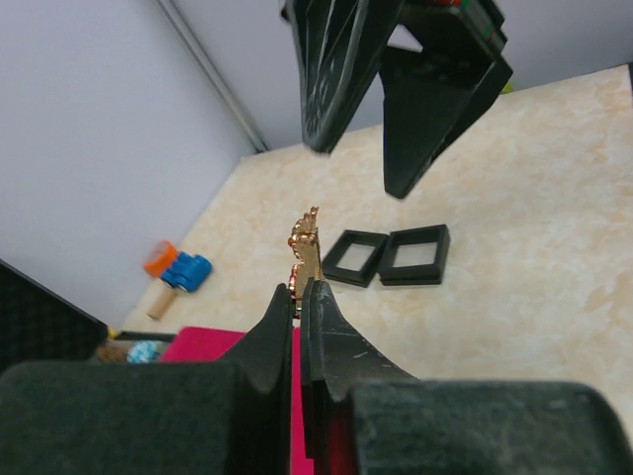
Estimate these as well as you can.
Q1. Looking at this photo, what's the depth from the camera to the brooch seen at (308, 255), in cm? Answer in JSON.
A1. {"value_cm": 14.8}

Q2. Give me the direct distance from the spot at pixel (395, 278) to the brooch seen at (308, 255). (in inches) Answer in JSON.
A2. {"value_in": 13.6}

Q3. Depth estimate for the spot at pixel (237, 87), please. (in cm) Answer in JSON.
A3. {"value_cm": 91.2}

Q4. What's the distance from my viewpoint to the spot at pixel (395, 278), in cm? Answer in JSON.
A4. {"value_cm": 47.8}

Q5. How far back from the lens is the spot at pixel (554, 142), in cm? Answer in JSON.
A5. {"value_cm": 52.8}

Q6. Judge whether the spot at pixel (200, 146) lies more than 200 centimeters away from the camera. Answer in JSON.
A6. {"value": false}

